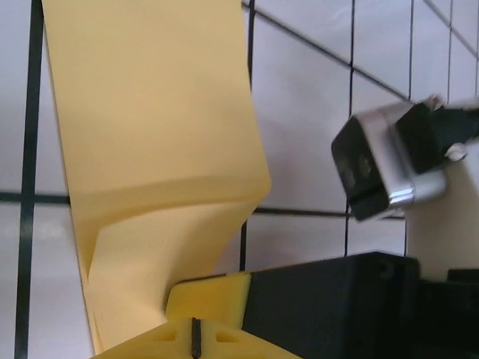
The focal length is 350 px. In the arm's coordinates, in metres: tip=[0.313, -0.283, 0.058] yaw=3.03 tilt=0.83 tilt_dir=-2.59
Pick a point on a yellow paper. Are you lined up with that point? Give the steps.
Yellow paper: pixel (166, 162)
Spot straight below the gripper: (112, 302)
Error right in the image ≈ 0.024 m
Error up in the image ≈ 0.054 m
Image right, in the arm's axes = (cos(yaw), sin(yaw)) = (cos(3.03), sin(3.03)) = (-0.994, 0.111)
Image up, in the arm's axes = (-sin(yaw), cos(yaw)) = (-0.111, -0.994)
Move = error right · image right + error up · image up = 0.024 · (-0.994, 0.111) + 0.054 · (-0.111, -0.994) = (-0.030, -0.051) m
Goal = tip + move = (0.313, -0.283) + (-0.030, -0.051) = (0.283, -0.334) m
Distance to move = √((-0.030)² + (-0.051)²) = 0.059 m
Lined up (within 0.02 m)? 0.059 ≥ 0.02, so no
